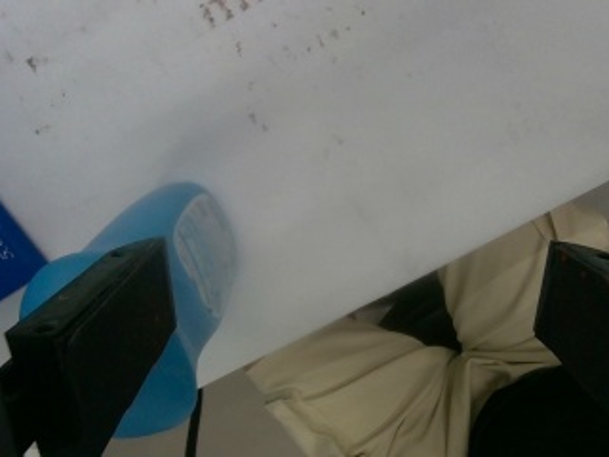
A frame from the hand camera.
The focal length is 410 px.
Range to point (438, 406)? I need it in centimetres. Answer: 48.7cm.
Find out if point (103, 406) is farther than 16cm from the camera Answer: No.
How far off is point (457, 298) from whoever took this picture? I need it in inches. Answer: 20.1in.
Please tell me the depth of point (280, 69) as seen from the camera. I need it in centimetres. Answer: 27.5cm.
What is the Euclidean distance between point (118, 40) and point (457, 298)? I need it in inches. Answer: 17.6in.
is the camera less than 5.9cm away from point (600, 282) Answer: No.
